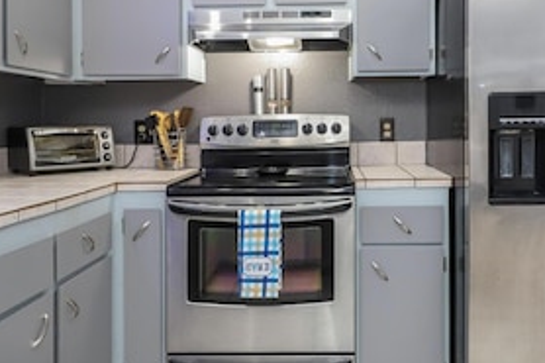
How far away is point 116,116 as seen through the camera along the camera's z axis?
3003 millimetres

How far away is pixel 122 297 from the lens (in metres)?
2.35

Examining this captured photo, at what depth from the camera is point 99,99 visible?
3.00m

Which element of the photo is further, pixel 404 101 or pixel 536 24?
pixel 404 101

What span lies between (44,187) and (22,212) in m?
0.53

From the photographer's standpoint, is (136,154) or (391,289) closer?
(391,289)

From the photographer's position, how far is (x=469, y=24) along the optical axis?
1.89 meters

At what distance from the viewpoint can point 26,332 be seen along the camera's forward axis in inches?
64.9

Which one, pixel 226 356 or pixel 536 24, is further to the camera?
pixel 226 356

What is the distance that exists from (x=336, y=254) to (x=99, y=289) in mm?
911

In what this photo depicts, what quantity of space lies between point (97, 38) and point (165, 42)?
327 mm

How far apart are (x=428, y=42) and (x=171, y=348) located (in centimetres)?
175

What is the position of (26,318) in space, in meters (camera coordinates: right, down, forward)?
(-0.67, 0.37, 1.65)

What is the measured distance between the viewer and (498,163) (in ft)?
6.41

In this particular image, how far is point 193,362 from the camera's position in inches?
90.7

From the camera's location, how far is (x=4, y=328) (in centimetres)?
154

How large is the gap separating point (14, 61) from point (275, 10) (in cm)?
109

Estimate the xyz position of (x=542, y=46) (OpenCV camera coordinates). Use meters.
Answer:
(0.98, -0.49, 1.84)

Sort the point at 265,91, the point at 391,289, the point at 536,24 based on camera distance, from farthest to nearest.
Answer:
the point at 265,91 > the point at 391,289 > the point at 536,24

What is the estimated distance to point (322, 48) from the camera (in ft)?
9.28

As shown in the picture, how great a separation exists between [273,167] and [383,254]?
67cm

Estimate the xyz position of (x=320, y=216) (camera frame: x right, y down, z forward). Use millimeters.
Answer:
(199, 131, 2163)

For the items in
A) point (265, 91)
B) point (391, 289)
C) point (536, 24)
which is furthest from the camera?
point (265, 91)
